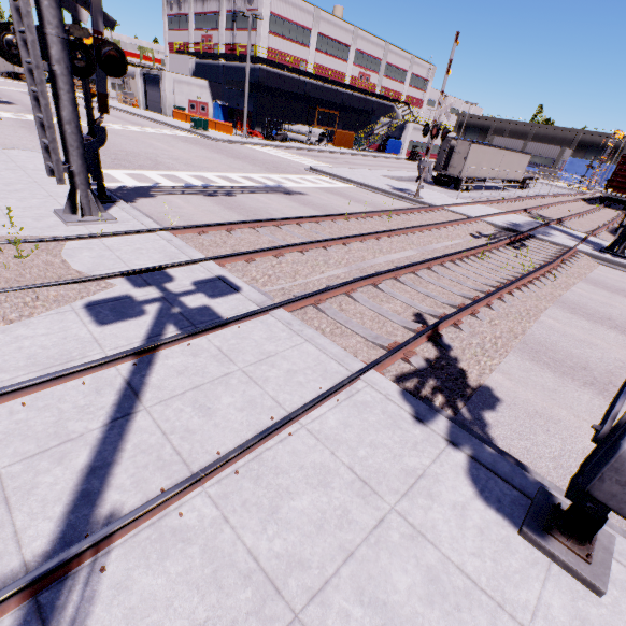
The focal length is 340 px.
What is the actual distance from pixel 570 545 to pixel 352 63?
2490 inches

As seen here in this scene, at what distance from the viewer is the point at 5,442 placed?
3204 mm

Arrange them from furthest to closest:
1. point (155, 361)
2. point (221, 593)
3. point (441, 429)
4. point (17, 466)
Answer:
point (155, 361) > point (441, 429) > point (17, 466) > point (221, 593)

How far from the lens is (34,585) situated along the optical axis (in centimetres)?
228

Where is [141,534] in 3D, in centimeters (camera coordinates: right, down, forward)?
(-137, 177, 270)

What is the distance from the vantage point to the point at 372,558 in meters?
2.80

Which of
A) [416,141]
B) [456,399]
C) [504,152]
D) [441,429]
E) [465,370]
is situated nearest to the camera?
[441,429]

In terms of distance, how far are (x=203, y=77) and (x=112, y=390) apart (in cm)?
6075

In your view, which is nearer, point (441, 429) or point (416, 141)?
point (441, 429)

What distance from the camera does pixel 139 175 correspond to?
48.9ft

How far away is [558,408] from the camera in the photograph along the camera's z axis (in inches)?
213

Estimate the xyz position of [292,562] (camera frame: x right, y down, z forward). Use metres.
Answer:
(-0.17, 2.00, 2.69)

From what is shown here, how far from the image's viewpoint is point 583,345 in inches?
296

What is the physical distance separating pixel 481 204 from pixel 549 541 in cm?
2311

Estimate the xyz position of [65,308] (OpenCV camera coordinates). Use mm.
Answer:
(-3730, -64, 5227)

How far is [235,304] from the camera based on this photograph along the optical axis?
6.12 meters

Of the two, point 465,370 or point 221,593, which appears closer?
point 221,593

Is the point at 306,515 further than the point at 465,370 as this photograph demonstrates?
No

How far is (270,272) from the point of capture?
8037 mm

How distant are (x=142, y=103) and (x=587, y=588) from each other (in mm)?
62687

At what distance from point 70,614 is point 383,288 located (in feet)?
23.6

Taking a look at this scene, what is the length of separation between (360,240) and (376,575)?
9738 mm

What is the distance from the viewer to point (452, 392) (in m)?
5.29
